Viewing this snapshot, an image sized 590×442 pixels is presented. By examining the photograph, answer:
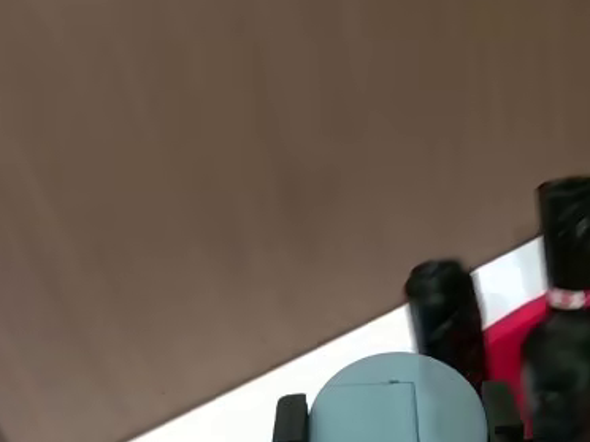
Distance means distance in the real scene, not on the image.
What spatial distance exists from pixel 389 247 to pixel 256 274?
0.130 m

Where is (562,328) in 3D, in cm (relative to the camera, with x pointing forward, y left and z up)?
(26.9, -12.0, -4.8)

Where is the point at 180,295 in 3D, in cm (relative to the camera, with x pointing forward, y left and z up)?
(51.0, 8.9, -5.9)

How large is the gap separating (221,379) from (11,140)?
0.256 metres

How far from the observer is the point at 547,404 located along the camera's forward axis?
10.26 inches

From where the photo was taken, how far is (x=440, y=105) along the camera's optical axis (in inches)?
21.56

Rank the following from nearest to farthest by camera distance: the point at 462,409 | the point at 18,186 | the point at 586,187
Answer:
the point at 462,409
the point at 586,187
the point at 18,186

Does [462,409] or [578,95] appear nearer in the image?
[462,409]

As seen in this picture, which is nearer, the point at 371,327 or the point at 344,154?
the point at 344,154

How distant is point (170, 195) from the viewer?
481 millimetres

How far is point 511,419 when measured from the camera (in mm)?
164

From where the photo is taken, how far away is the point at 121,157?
45.8cm

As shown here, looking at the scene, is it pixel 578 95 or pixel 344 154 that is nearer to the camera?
pixel 344 154

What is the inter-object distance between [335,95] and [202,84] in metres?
0.108

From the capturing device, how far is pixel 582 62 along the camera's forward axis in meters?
0.597

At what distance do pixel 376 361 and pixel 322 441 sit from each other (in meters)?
0.028

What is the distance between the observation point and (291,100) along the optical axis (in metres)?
0.492

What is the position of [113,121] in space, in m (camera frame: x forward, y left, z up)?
(0.447, 0.124, 0.069)

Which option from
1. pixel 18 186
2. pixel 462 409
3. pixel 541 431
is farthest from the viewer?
pixel 18 186

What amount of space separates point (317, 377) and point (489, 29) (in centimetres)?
34.4

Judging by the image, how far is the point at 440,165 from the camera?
0.570 meters

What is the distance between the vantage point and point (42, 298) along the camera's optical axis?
469 millimetres

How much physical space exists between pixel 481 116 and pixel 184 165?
0.278 m
